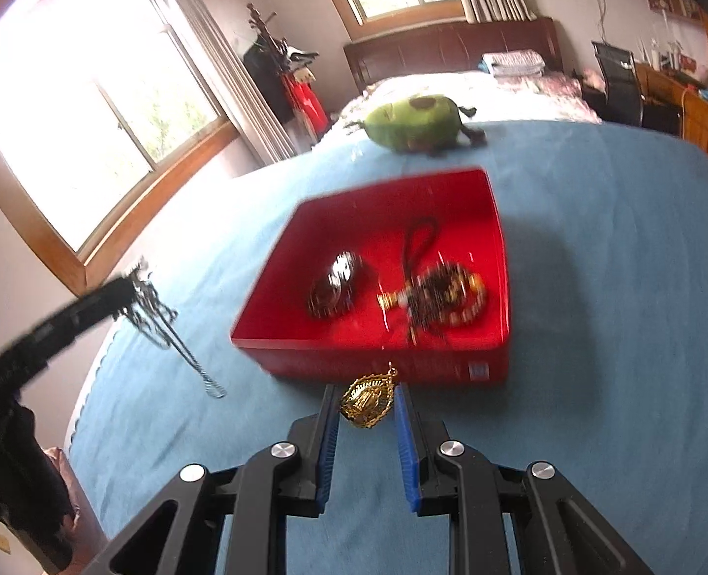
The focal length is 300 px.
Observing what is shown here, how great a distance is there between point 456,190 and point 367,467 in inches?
12.10

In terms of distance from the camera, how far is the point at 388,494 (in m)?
0.190

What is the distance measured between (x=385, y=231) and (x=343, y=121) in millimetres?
1968

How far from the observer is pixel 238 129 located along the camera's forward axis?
1.774m

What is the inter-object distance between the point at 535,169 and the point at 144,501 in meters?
0.729

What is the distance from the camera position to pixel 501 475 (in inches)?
2.55

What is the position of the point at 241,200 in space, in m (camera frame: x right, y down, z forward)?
(-0.292, -0.230, 0.726)

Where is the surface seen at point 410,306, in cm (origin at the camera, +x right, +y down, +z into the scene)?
(5.5, 1.9, 29.5)

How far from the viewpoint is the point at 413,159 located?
0.503 metres

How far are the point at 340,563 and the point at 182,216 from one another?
1.767 meters

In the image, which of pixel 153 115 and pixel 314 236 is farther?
pixel 153 115

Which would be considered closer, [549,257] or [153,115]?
[549,257]

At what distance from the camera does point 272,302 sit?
337mm

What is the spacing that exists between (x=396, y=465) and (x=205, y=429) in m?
0.229

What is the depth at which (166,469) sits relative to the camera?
27.6 cm

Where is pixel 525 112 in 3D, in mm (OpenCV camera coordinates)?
(875, -947, 1201)

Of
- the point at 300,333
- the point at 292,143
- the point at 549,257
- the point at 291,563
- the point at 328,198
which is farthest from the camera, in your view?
the point at 292,143

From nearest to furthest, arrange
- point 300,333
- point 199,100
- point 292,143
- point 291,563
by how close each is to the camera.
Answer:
point 291,563
point 300,333
point 199,100
point 292,143

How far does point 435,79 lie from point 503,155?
1981mm

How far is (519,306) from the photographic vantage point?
0.250 metres

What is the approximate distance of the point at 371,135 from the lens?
0.531 metres

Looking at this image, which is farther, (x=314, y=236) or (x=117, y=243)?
(x=117, y=243)

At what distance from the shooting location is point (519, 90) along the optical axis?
145.1cm
